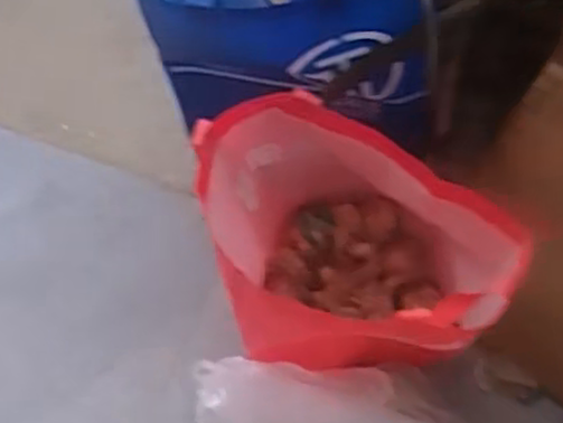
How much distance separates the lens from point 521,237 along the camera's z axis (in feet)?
2.318

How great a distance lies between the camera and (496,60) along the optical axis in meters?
0.922

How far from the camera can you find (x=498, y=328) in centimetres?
88.8

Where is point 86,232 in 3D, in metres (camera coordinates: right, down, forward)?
(-0.235, 0.025, 1.006)

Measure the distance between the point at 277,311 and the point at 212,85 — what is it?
0.332 metres

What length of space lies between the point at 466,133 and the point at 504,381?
0.940ft

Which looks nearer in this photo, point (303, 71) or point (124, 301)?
point (303, 71)

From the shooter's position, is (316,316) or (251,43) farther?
(251,43)

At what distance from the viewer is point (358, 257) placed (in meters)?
0.925

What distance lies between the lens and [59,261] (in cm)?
99.5

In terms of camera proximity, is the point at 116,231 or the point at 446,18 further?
the point at 116,231

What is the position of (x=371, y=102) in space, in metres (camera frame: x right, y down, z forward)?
(0.095, -0.116, 0.871)

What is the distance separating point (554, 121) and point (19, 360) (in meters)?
0.637

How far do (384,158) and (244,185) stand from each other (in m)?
0.150

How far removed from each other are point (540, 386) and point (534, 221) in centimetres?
18.4

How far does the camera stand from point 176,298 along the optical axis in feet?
3.153

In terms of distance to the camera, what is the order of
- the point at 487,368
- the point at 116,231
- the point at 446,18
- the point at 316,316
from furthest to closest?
1. the point at 116,231
2. the point at 487,368
3. the point at 446,18
4. the point at 316,316

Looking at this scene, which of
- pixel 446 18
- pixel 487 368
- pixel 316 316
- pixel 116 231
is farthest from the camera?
pixel 116 231

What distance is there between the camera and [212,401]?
0.743 m

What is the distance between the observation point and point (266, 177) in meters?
0.875

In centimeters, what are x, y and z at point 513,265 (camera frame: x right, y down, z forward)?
(20.2, 4.7, 71.0)

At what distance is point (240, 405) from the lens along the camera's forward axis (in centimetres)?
75.4

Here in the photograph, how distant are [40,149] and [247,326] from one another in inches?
18.27
